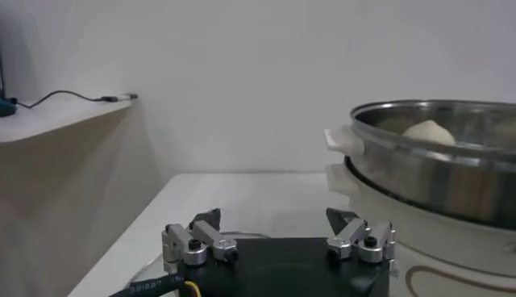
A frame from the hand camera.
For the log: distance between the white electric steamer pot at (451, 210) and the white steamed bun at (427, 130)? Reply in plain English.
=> It comes to 191 mm.
